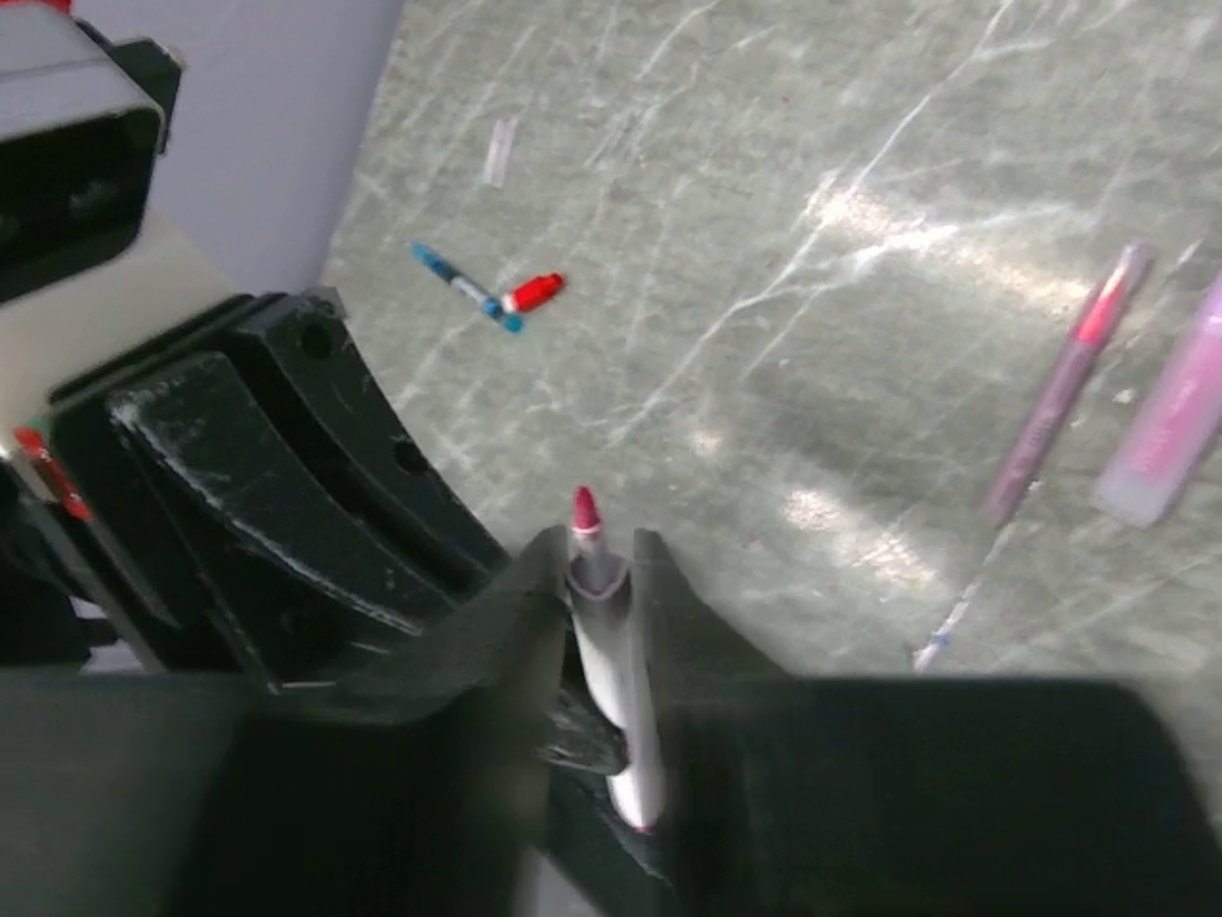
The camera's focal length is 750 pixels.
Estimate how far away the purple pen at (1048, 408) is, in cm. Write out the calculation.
Real span ≈ 11.8 cm
Opposite edges: (989, 516), (1140, 244)
Apparent span = √((1140 - 989)² + (516 - 244)²) = 311 px
Depth = focal length · real span / apparent span = 750 · 11.8 / 311 = 28.5 cm
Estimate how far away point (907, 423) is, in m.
0.336
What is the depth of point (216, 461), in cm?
14.2
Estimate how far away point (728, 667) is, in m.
0.079
